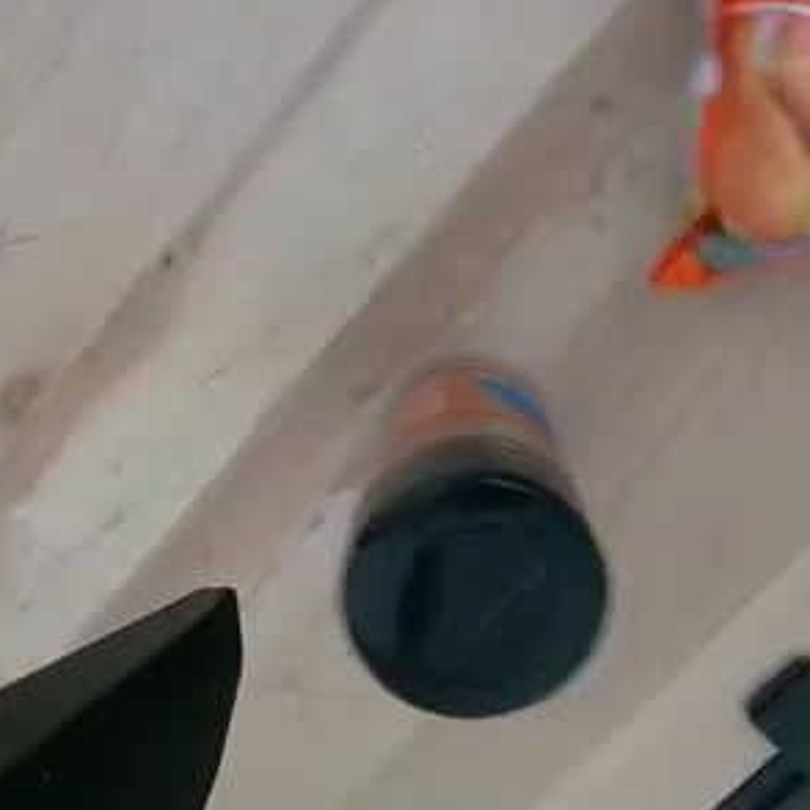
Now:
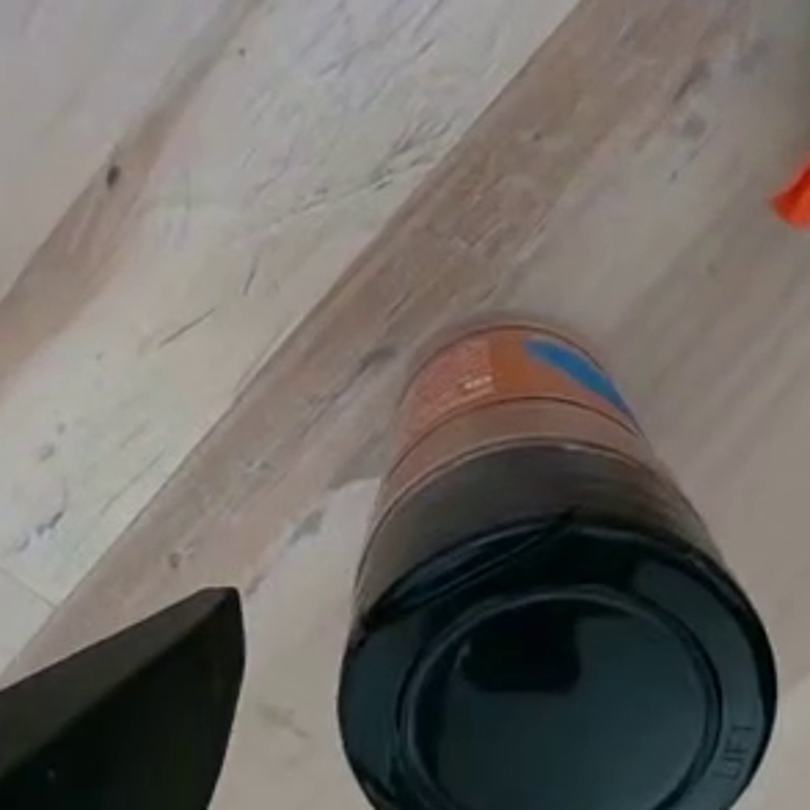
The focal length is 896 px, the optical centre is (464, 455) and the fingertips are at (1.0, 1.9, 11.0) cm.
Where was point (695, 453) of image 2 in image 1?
[611, 464]
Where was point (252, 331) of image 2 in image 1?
[270, 374]
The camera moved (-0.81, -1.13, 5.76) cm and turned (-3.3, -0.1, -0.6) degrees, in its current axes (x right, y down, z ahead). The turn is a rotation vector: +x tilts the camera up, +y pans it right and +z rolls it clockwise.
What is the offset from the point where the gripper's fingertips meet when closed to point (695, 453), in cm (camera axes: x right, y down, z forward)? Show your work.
Same point in image 1: (611, 464)
Lens distortion: small
Without the rotation = (611, 464) rotated by (3.3, 0.1, 0.6) degrees = (613, 414)
Parallax in x = 613 - 695 = -82 px
Pixels from centre = 613 - 464 = 149 px
Depth = (focal length * move right - pixels from centre * move ahead) / parallax = (896 * (-0.81) - 149 * 5.76) / (-82) = (-725.76 - 858.24) / (-82) = -1584 / (-82) = 19.3 cm
Right of the camera = (x - centre x) * depth / focal length = (695 - 464) * 19.3 / 896 = 5.0 cm
Down from the camera = (y - centre y) * depth / focal length = (453 - 455) * 19.3 / 896 = 0.0 cm
Offset = (right, down, depth) - fingertips = (5.0, 0.0, 19.3) - (1.0, 1.9, 11.0) = (4.0, -1.9, 8.3) cm
Between the fingers? no
